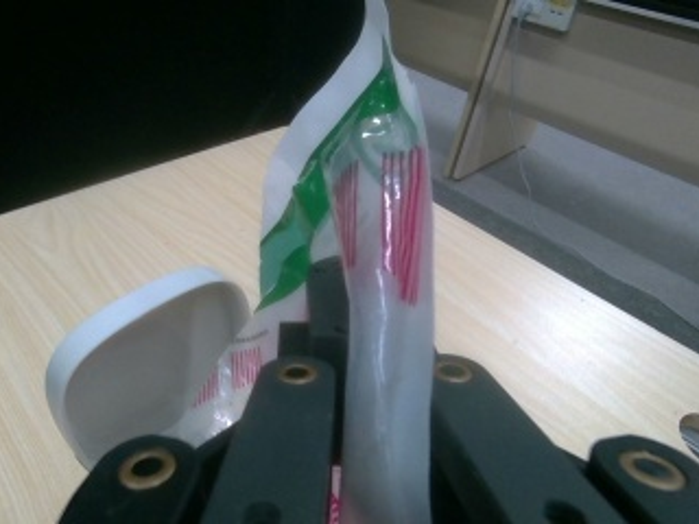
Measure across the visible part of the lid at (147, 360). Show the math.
Real size ≈ 7.2 cm
Edges: (55, 416), (244, 303)
Size in pixels = √((244 - 55)² + (416 - 303)²) = 220 px
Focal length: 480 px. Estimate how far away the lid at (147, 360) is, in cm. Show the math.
Distance from the camera = focal length × real size / size in pixels = 480 × 7.2 / 220 = 15.7 cm
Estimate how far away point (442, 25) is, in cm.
155.1
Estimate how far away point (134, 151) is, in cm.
83.0
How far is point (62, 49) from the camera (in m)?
0.66
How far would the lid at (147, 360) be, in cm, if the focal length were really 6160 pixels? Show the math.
Distance from the camera = focal length × real size / size in pixels = 6160 × 7.2 / 220 = 201.6 cm
